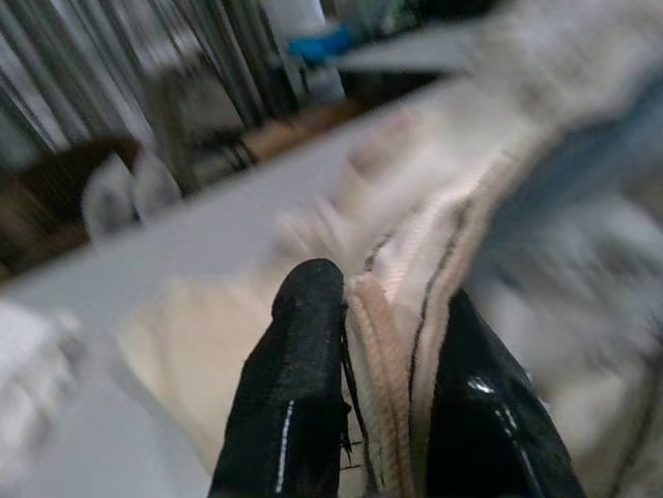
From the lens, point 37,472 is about 333 mm away.
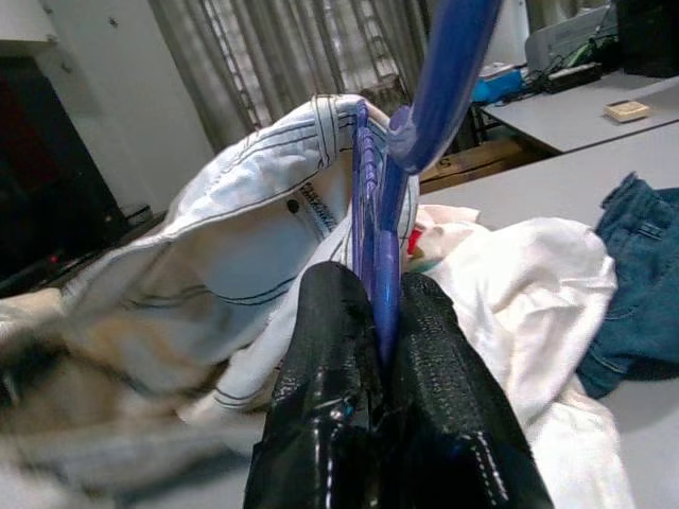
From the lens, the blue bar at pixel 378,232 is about 86 mm away.
